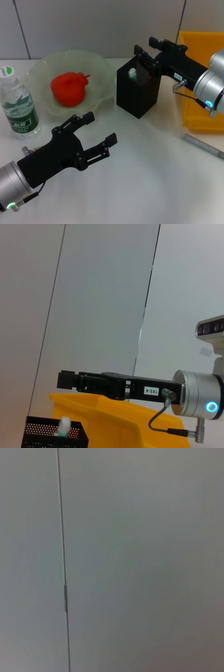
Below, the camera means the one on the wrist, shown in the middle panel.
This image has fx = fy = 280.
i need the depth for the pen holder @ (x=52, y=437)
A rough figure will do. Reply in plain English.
The photo places the pen holder @ (x=52, y=437) at a depth of 31 centimetres.

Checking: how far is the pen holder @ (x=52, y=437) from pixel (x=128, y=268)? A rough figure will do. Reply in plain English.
The straight-line distance between the pen holder @ (x=52, y=437) and pixel (x=128, y=268) is 56 centimetres.

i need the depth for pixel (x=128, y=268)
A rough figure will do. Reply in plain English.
From the lens, pixel (x=128, y=268) is about 77 centimetres away.

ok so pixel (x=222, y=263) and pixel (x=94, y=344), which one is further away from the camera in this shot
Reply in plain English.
As for pixel (x=222, y=263) and pixel (x=94, y=344), the farther away is pixel (x=222, y=263).

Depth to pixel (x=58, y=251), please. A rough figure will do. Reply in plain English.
From the lens, pixel (x=58, y=251) is about 54 centimetres away.

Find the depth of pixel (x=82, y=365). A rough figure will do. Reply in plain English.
From where the picture was taken, pixel (x=82, y=365) is about 65 centimetres away.

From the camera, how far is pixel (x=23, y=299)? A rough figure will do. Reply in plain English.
Relative to the camera, pixel (x=23, y=299) sits at a depth of 49 centimetres.

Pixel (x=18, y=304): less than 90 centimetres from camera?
Yes.

